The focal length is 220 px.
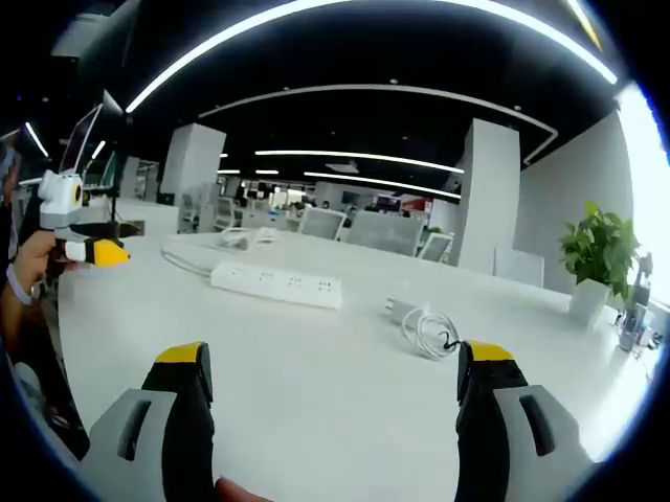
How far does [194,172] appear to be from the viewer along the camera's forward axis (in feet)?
12.551

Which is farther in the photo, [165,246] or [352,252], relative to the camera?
[352,252]

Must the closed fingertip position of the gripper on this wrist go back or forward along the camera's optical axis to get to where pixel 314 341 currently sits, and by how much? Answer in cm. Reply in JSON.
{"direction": "forward", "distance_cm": 9.8}

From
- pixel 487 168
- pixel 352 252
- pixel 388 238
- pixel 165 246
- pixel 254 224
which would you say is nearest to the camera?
pixel 165 246

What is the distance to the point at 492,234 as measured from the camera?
214.9 cm

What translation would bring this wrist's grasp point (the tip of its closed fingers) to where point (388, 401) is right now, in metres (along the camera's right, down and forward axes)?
(0.033, 0.067, 0.018)

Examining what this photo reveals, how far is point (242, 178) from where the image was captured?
4711mm

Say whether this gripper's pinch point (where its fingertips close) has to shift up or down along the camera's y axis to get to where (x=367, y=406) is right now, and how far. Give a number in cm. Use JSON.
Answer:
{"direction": "down", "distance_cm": 6.6}

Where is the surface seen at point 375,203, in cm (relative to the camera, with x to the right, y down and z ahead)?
(90.3, -102.7, 471.1)

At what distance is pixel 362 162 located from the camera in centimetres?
460.8

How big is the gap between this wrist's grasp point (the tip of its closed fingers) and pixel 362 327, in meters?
0.155

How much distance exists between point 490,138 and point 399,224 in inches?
84.32

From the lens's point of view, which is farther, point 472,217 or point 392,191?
point 392,191

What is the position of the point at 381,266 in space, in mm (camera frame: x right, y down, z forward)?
(155, 51, 710)

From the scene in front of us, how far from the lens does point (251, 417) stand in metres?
0.109

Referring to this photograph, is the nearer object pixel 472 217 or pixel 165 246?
pixel 165 246

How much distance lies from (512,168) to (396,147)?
2460 mm

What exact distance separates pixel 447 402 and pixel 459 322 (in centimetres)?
21.2

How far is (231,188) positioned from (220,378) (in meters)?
5.424

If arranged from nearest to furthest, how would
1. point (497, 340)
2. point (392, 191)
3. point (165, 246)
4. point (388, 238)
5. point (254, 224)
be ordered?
point (497, 340), point (165, 246), point (388, 238), point (254, 224), point (392, 191)

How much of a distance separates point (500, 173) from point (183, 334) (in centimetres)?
302.5

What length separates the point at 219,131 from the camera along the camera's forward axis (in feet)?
13.618

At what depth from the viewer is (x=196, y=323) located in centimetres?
20.1

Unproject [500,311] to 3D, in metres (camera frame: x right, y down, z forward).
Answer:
(0.386, 0.141, 0.392)

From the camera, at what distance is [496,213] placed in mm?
2099

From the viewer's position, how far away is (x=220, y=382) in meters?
0.133

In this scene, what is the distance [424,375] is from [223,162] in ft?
19.108
